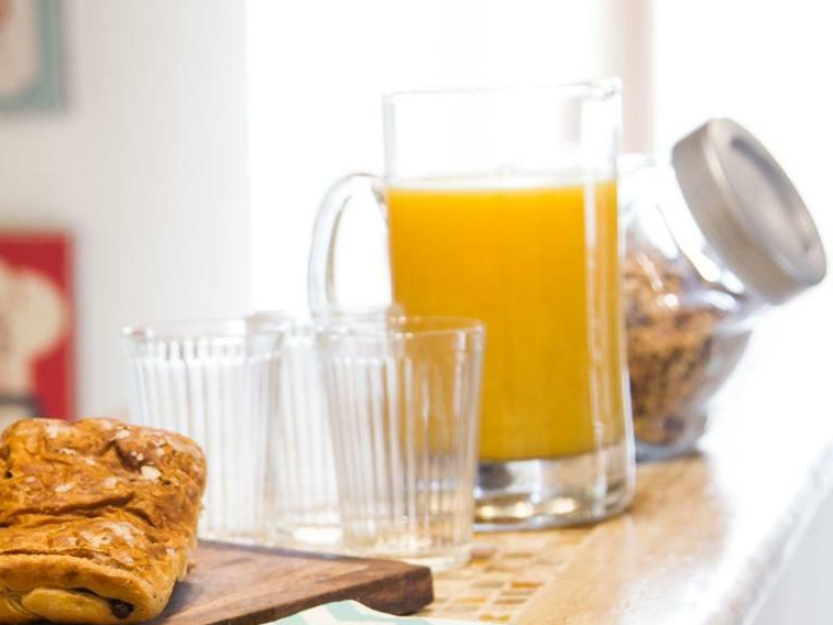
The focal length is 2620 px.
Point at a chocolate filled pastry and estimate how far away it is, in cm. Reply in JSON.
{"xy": [83, 526], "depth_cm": 95.1}
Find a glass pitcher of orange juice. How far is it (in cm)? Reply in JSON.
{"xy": [516, 276], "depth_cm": 112.1}
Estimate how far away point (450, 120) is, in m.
1.11
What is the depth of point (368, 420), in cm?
107.3
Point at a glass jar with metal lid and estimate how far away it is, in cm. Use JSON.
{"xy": [703, 274], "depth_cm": 123.8}
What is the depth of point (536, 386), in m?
1.13
